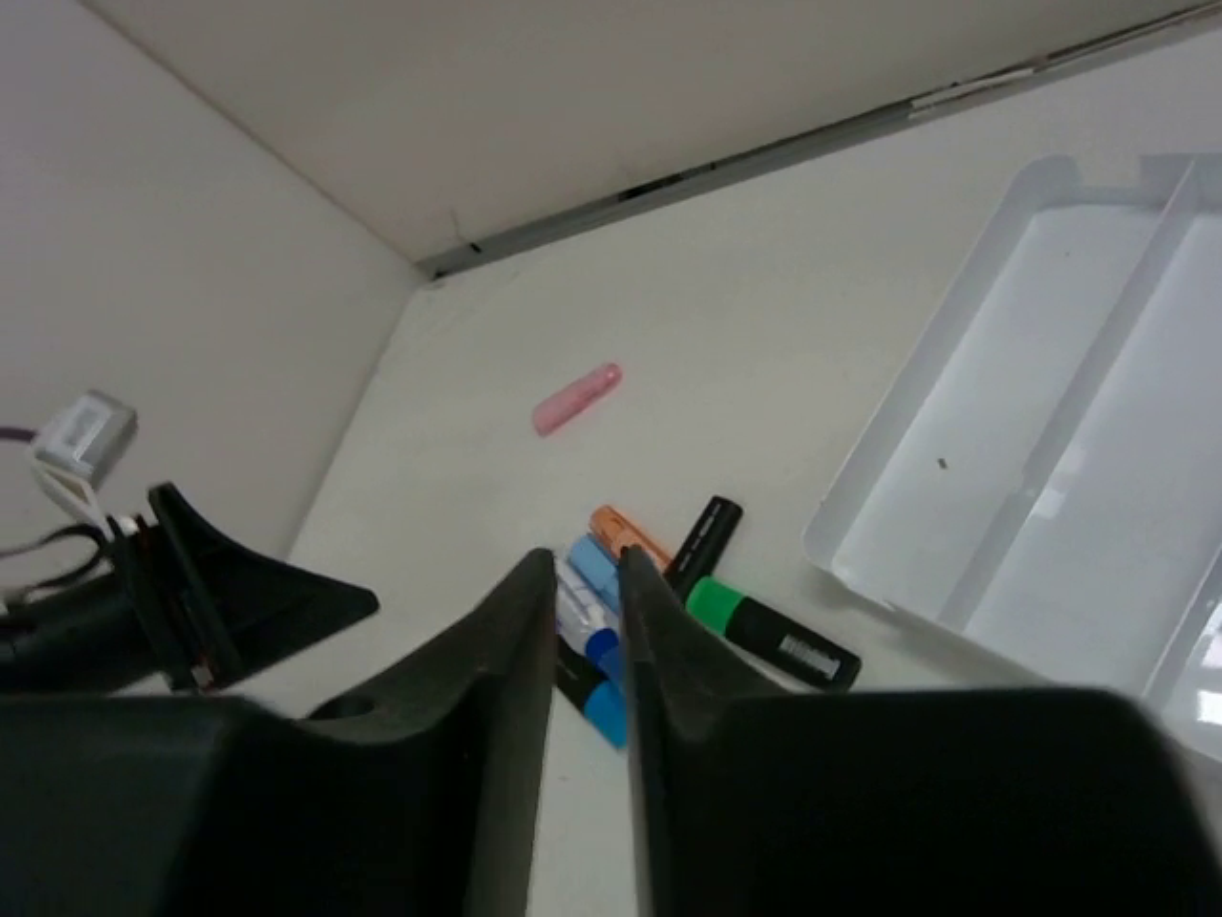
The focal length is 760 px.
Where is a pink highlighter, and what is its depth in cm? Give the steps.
Position in the image: (558, 409)
Opposite edges: (534, 425), (617, 367)
Apparent size = sqrt((617 - 534)**2 + (425 - 367)**2) = 101 px
Real size ~ 8.4 cm
Distance from the camera = focal length * real size / apparent size = 760 * 8.4 / 101 = 63.2 cm
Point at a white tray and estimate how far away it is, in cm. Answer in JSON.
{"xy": [1024, 501], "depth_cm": 35.4}
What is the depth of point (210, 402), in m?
0.75
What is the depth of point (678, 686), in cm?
7.9
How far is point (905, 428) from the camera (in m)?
0.42
